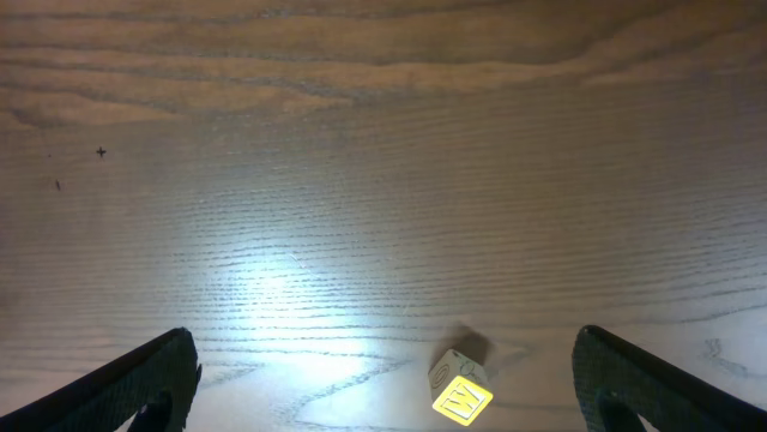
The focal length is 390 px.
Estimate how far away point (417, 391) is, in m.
0.287
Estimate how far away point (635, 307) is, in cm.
26.9
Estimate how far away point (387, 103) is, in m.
0.236
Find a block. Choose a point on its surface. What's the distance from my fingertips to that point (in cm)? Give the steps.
Where the fingertips would meet: at (379, 357), depth: about 9.5 cm
Block: at (461, 396), depth: about 25.2 cm
Ahead = object depth - fingertip depth = 25.2 - 9.5 = 15.7 cm
Right of the fingertips: about 5.4 cm
Down from the fingertips: about 8.3 cm
Straight-line distance = sqrt(ahead^2 + right^2 + down^2) = sqrt(15.7^2 + 5.4^2 + 8.3^2) = 18.6 cm
